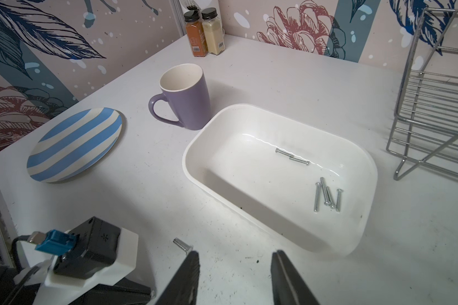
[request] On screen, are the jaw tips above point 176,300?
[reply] Yes
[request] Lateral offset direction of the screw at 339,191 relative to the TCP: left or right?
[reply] Right
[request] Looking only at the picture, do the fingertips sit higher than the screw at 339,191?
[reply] No
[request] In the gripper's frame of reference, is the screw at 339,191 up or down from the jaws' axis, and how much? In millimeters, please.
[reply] 85 mm down
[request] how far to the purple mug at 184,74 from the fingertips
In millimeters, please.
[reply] 345 mm
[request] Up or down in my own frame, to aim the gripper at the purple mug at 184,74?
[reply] Up
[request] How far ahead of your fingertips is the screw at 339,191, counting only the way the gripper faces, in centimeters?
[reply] 16.6 cm
